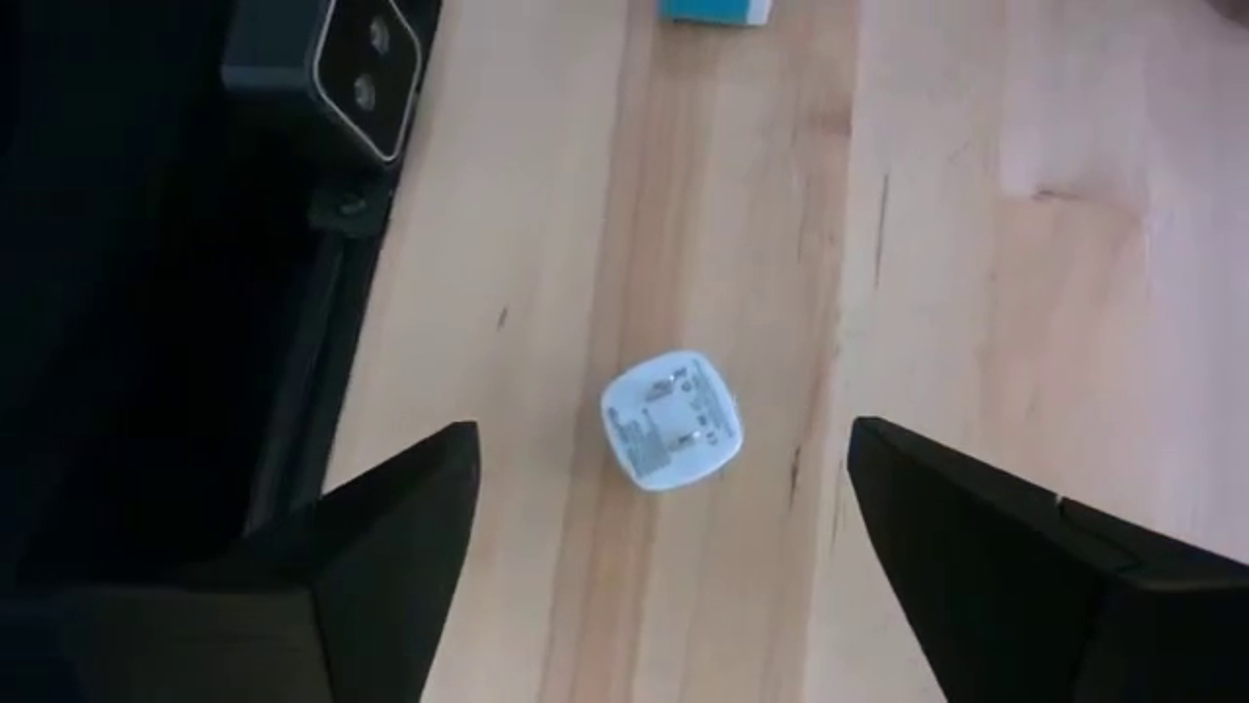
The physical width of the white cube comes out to 0.030 m.
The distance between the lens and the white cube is 0.148 m.
